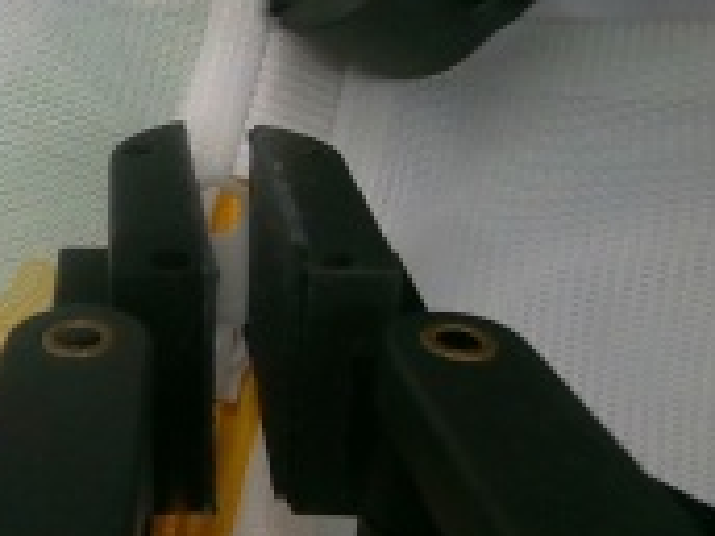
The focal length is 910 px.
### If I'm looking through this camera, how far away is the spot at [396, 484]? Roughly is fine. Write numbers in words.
seven centimetres

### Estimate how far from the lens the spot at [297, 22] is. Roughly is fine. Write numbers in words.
ten centimetres

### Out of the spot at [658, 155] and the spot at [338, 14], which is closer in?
the spot at [338, 14]

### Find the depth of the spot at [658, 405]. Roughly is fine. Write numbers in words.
eleven centimetres

